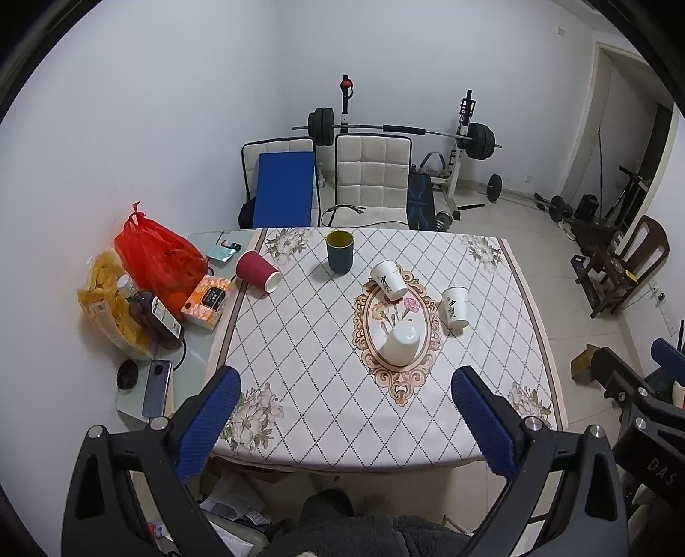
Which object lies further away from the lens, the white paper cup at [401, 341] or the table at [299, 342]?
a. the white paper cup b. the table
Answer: b
